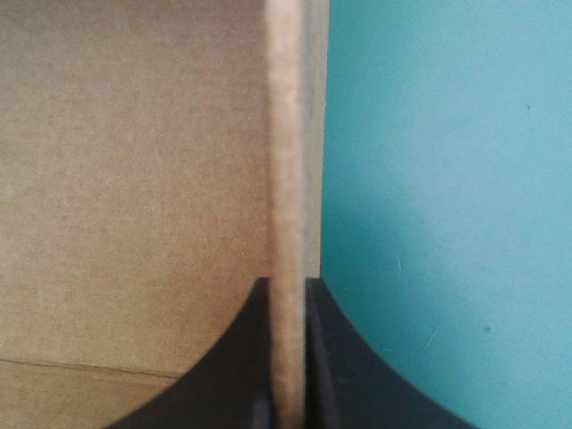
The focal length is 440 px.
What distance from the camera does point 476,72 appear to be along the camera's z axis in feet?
1.198

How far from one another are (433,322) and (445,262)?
0.150 feet

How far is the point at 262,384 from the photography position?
71 mm

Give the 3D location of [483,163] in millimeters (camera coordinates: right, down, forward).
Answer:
(156, -24, 348)

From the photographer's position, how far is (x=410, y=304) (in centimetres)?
34.2

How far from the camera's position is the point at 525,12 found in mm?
364

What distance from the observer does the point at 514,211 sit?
1.095 feet

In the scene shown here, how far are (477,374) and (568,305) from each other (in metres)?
0.080

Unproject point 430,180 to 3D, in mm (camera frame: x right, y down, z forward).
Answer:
(117, -11, 358)

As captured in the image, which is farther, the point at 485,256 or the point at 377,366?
the point at 485,256

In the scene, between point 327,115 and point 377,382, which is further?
point 327,115

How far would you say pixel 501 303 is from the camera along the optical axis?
0.322 m

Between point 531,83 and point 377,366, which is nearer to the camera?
point 377,366

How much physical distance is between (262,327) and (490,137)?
31.7cm

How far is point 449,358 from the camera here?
325mm

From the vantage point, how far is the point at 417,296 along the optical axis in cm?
34.2

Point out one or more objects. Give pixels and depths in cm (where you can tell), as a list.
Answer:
- bare cover (447, 179): 35.4 cm
- board (286, 134)

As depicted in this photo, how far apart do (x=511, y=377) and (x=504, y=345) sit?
0.070ft
